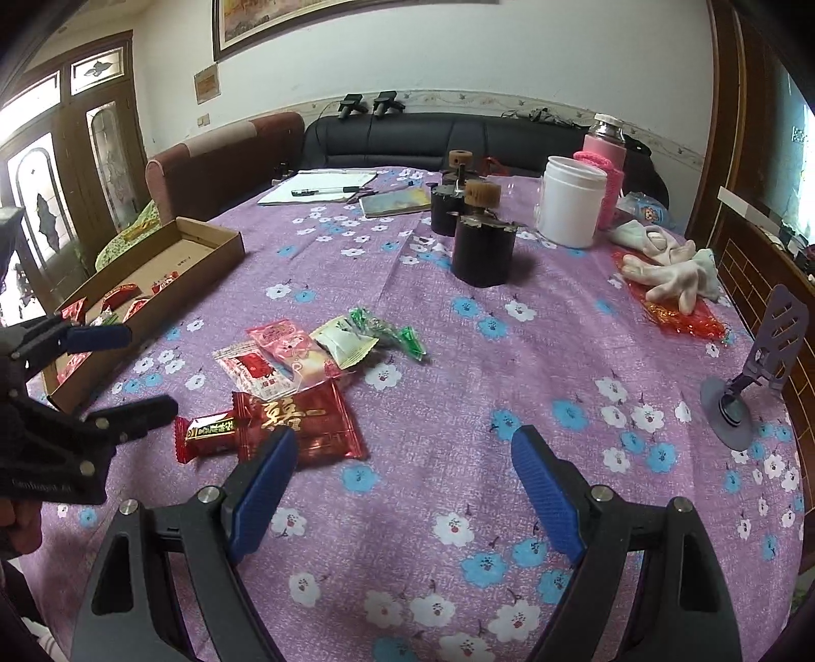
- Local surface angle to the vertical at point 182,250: 86 degrees
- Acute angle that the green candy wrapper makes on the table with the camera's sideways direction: 37 degrees
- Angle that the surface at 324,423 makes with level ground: 27 degrees
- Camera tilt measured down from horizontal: 43 degrees
